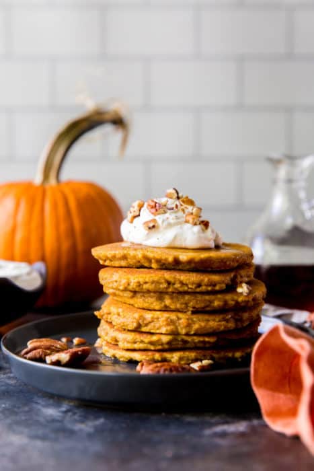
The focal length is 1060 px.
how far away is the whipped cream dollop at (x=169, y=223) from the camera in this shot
66.5 centimetres
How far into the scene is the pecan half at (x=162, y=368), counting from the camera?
60.1 centimetres
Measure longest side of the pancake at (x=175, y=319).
9.7 centimetres
